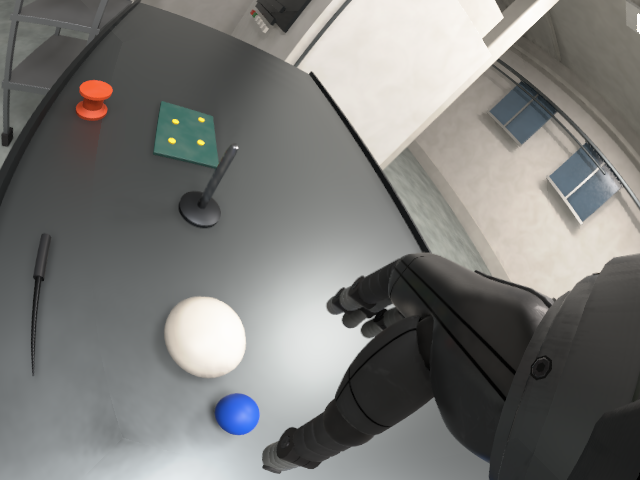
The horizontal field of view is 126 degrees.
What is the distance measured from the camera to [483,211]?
5.556 metres

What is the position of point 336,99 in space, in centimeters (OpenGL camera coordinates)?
(13.1, 111.7, -213.8)

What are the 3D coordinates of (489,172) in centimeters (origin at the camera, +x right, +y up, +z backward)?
(367.9, 146.5, -549.4)

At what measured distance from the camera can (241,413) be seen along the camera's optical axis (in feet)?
0.874

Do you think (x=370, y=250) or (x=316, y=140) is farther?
(x=316, y=140)

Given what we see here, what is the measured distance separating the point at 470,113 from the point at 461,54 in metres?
4.709

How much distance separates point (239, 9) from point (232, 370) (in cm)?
494.0

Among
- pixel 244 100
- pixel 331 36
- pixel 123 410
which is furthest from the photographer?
pixel 331 36

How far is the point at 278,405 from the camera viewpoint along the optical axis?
34.7 centimetres

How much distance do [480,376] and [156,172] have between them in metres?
0.533

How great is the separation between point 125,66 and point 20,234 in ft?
1.866

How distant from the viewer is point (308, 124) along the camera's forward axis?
102.2 centimetres

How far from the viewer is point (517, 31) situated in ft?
7.815

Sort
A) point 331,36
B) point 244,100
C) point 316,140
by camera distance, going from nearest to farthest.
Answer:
point 244,100 < point 316,140 < point 331,36

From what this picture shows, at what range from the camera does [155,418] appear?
24.3cm

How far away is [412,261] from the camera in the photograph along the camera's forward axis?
0.341 ft

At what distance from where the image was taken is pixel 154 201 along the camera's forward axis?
414mm

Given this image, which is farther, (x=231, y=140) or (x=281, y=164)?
(x=281, y=164)

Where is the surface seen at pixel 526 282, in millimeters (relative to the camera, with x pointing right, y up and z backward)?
(4053, -834, -4701)

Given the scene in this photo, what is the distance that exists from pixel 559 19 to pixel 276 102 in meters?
5.867

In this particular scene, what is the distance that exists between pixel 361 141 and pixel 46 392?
1.290m

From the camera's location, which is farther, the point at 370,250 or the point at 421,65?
the point at 421,65

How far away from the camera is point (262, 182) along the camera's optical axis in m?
0.627
